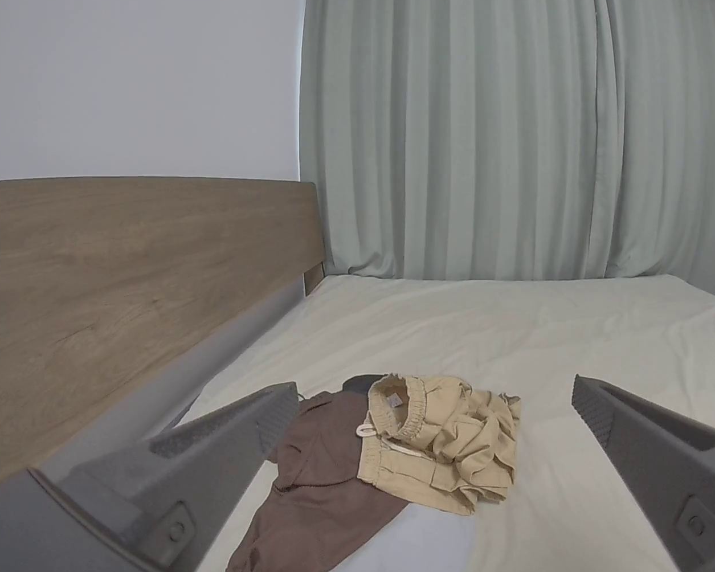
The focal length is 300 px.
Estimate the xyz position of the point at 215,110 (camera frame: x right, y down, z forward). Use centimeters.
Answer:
(-46.8, -51.6, 80.6)

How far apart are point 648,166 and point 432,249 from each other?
1.243 metres

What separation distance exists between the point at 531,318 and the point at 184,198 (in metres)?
1.101

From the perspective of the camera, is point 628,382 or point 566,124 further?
point 566,124

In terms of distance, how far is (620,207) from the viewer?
1097 millimetres

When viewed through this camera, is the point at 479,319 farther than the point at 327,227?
No

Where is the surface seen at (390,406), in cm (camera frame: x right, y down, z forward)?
(5.5, 22.6, 54.2)

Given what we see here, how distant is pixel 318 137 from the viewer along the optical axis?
1.312 m

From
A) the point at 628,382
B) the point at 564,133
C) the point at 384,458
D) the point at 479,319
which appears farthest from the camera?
the point at 564,133

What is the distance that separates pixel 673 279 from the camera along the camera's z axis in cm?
101.4

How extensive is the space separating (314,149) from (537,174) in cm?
108.0

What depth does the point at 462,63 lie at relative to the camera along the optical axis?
1063 mm

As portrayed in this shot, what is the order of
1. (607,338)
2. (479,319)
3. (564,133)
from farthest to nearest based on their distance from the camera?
(564,133) → (479,319) → (607,338)

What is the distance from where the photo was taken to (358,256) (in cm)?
145.8

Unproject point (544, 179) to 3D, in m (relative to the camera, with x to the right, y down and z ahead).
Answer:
(0.876, -0.493, 1.149)

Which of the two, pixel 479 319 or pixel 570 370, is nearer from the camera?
pixel 570 370

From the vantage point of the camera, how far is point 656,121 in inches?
33.19

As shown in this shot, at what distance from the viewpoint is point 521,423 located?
50.5 cm

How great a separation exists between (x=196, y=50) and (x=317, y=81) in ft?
2.283

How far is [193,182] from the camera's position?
687mm

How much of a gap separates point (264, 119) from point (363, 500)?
1.224m

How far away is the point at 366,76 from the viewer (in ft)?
3.845

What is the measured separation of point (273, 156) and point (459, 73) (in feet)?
3.018
